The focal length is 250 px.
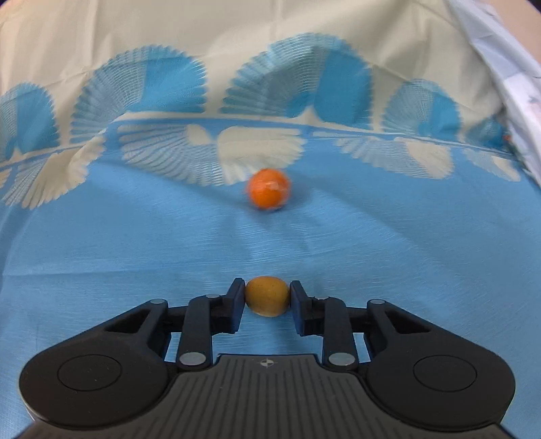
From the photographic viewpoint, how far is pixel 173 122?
311 millimetres

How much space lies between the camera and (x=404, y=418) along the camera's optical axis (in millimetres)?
34

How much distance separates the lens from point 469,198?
25.9 cm

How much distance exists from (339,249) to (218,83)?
10.48 inches

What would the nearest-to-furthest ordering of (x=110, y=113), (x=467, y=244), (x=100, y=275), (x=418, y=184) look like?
1. (x=100, y=275)
2. (x=467, y=244)
3. (x=418, y=184)
4. (x=110, y=113)

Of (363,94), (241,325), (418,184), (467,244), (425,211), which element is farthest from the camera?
(363,94)

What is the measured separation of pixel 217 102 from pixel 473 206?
0.366 metres

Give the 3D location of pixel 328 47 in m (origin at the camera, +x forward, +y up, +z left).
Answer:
(0.302, 0.269, -0.089)

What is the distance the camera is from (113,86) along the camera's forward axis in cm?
30.3

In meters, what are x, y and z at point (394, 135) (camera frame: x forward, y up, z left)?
(0.398, 0.165, -0.228)

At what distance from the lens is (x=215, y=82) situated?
29.7 centimetres

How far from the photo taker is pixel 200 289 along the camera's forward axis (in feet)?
0.518

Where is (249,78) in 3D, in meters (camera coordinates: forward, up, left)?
(0.301, 0.200, 0.025)

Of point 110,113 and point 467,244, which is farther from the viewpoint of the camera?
point 110,113

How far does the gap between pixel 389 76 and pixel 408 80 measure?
5.9 cm

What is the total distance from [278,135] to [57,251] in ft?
1.020

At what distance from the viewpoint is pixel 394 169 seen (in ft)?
0.988

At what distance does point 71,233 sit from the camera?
19.2 cm

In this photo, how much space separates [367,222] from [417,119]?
38.3 centimetres

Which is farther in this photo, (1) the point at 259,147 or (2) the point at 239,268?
(1) the point at 259,147

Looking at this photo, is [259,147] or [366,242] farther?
[259,147]

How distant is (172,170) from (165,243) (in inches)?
4.58

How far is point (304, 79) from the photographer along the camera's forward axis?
32.7 centimetres
